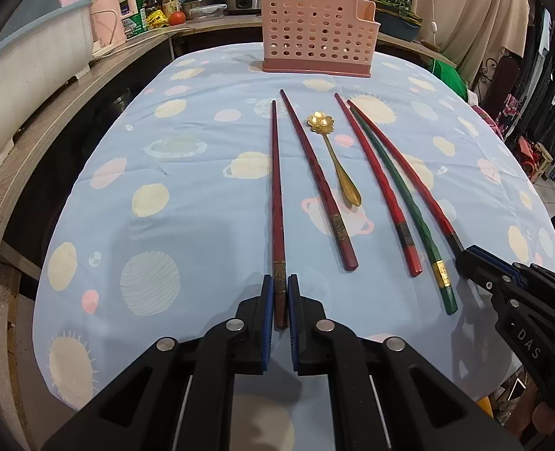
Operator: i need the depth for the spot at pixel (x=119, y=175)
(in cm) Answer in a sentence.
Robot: From the viewpoint of this photo, the spot at pixel (x=119, y=175) is 18.1 centimetres away.
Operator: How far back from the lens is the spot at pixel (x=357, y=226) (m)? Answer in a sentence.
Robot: Relative to the camera, the spot at pixel (x=357, y=226) sits at a depth of 0.153 metres.
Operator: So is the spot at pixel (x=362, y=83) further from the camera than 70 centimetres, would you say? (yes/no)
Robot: No.
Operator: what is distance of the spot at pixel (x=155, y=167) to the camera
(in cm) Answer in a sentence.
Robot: Measured from the camera, the spot at pixel (x=155, y=167) is 18.4 centimetres away.
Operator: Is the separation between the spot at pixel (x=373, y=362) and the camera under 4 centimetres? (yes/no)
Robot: No.
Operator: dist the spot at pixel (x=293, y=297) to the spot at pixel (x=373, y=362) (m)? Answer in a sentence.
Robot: As the crow flies, the spot at pixel (x=293, y=297) to the spot at pixel (x=373, y=362) is 0.047 metres.
